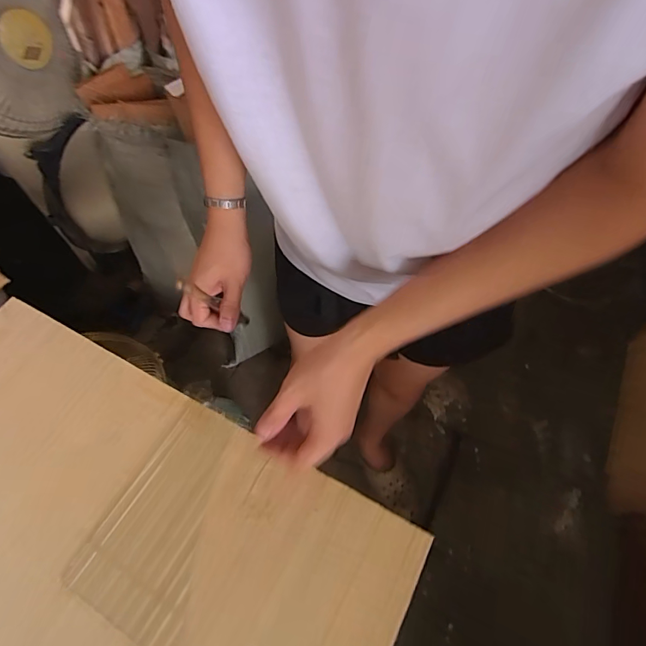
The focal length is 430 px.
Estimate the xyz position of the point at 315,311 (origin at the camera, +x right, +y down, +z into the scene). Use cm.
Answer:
(-1.2, -1.7, 59.9)

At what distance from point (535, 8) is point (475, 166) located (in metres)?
0.074

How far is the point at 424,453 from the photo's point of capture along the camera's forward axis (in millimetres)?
1156

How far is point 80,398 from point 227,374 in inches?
33.74

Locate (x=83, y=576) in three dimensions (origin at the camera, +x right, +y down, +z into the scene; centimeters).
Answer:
(-22.6, 23.8, 38.9)

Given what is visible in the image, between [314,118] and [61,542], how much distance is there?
45.2cm

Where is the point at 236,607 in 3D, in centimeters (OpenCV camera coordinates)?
(-7.8, 25.2, 37.5)

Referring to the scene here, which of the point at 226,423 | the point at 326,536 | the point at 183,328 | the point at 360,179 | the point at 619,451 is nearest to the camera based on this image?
the point at 360,179

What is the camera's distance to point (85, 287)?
6.618 ft

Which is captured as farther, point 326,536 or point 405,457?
point 405,457

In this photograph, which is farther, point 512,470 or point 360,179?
point 512,470

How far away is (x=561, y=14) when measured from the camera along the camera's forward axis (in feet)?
0.529

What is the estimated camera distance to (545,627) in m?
0.940

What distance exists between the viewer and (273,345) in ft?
4.350

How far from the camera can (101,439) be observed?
1.527 ft

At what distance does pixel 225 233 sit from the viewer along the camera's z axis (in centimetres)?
45.4

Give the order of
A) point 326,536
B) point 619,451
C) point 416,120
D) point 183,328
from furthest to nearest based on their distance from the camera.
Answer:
point 183,328 → point 619,451 → point 326,536 → point 416,120

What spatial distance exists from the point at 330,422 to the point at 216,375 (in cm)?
103.5

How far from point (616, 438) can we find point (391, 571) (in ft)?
3.227

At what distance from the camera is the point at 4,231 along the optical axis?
1.820 metres

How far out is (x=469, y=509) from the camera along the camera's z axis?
110.1cm

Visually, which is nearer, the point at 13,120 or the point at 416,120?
the point at 416,120

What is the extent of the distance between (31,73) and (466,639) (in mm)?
1661
